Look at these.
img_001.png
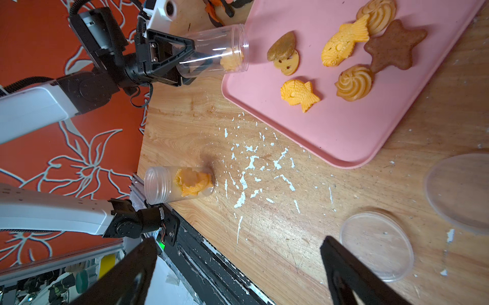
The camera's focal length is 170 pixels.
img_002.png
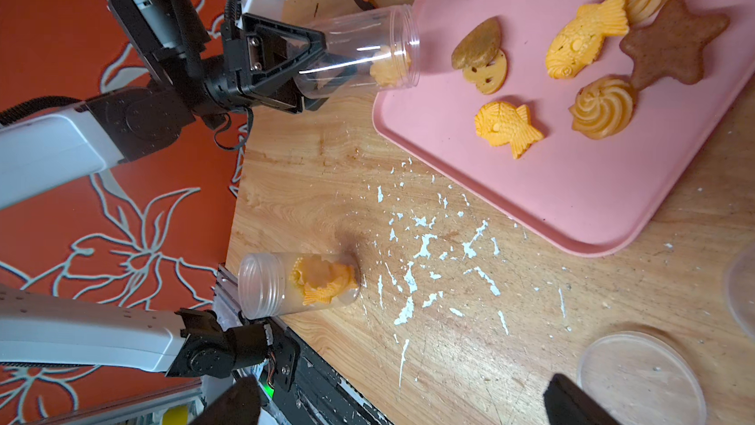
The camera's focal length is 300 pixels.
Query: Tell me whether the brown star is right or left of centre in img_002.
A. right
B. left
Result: A.
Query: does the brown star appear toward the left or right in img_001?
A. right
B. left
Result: A.
